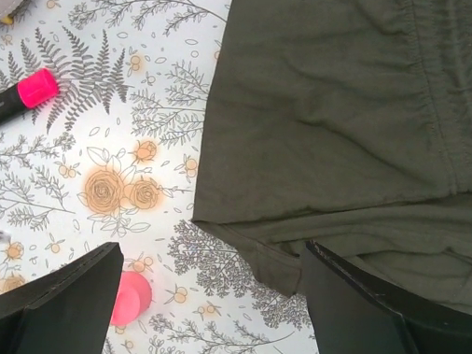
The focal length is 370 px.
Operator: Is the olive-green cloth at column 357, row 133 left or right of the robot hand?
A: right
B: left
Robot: A
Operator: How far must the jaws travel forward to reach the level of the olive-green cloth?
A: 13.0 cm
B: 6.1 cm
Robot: A
